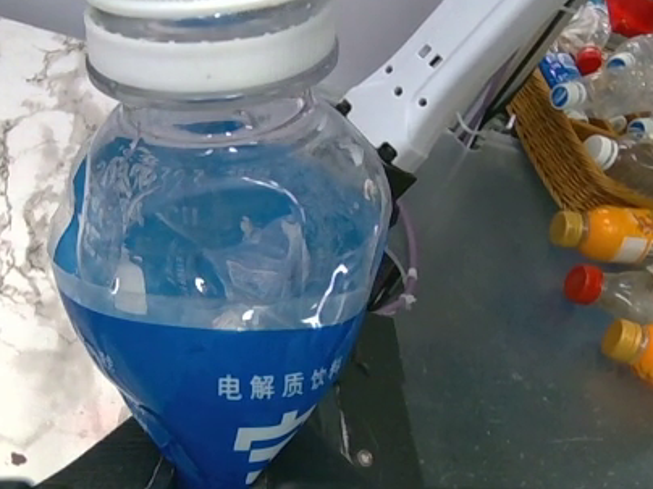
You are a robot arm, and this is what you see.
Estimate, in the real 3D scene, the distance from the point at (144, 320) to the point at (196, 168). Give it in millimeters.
Close to 20 millimeters.

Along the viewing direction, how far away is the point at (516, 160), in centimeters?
Roughly 85.2 centimeters from the viewpoint.

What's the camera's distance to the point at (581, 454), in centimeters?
That's 56.3 centimeters.

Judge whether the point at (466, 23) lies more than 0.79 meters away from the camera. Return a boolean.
false

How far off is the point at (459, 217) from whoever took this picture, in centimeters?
Somewhere near 71.9 centimeters.

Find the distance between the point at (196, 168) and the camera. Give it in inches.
The point at (196, 168) sits about 3.1 inches away.

